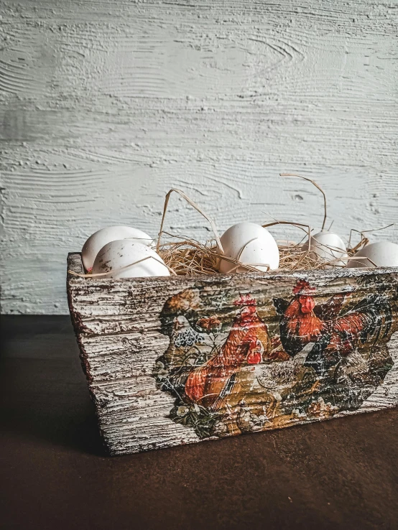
Depth to the white egg at pixel x=127, y=258, please.
(A) 44.9 centimeters (B) 28.5 centimeters (C) 70.6 centimeters
Answer: (A) 44.9 centimeters
